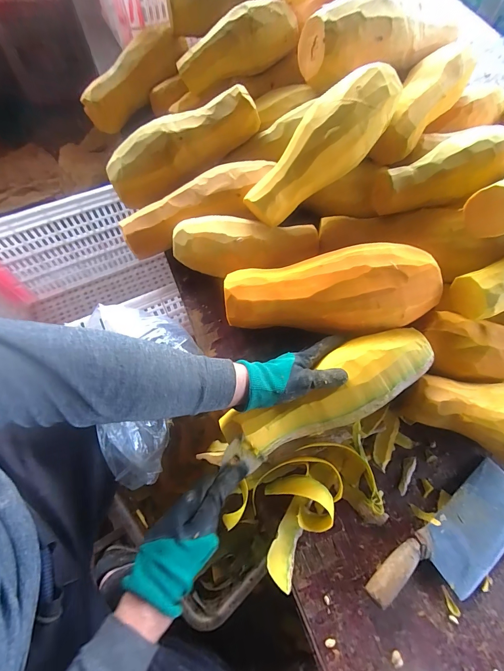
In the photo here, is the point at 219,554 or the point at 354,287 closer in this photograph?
the point at 354,287

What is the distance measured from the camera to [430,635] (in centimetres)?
40.7

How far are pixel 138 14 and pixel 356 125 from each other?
2.339ft

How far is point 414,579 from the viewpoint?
42.9 cm

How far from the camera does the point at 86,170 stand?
1.118 m

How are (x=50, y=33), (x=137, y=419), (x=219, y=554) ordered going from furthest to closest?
(x=50, y=33) > (x=219, y=554) > (x=137, y=419)

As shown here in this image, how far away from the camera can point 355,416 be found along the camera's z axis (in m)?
0.451

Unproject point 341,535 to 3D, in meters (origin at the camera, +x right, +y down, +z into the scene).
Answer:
(0.129, 0.288, 0.449)

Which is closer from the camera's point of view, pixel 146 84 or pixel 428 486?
pixel 428 486

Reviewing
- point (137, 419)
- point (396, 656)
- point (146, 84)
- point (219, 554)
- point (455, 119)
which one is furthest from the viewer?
point (146, 84)

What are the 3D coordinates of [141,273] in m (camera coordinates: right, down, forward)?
(-0.358, -0.200, 1.013)

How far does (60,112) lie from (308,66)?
1043 millimetres

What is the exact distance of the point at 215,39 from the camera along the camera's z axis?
2.031ft

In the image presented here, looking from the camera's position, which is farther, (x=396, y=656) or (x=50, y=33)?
(x=50, y=33)

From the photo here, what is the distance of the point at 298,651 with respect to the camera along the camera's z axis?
2.158 feet

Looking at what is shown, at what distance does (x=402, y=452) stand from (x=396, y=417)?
0.175 feet

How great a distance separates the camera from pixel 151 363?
34.1 centimetres

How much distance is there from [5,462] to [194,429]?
333 mm

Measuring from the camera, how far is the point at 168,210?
58.4 centimetres

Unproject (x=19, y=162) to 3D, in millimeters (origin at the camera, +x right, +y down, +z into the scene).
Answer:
(-832, -619, 1123)

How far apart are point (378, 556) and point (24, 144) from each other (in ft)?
5.286

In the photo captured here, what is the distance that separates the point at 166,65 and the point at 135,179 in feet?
1.073

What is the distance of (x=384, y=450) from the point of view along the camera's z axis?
485 mm
